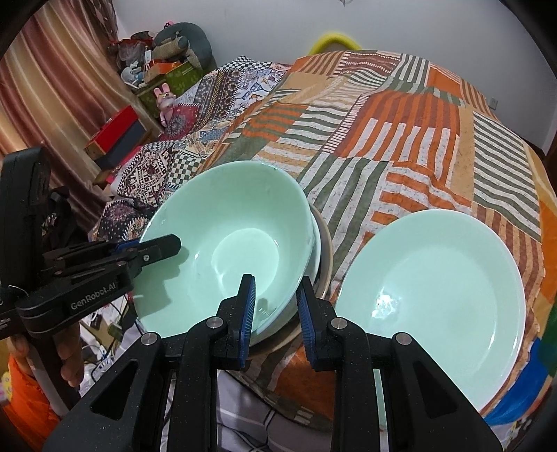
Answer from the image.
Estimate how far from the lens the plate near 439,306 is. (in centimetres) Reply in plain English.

The distance between the lens and the plate near 439,306 is 12.9 centimetres.

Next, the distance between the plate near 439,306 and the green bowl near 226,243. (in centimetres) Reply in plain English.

The actual distance between the plate near 439,306 and the green bowl near 226,243 is close to 19.1 centimetres.

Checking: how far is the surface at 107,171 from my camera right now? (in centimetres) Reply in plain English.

In camera coordinates, the surface at 107,171 has a depth of 75.9 centimetres.

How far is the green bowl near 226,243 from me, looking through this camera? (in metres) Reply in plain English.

The z-distance from the camera to the green bowl near 226,243 is 0.184 metres.

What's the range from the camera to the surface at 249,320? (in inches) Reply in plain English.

The camera sees the surface at 249,320 at a depth of 3.5 inches.

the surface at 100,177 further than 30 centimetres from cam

Yep

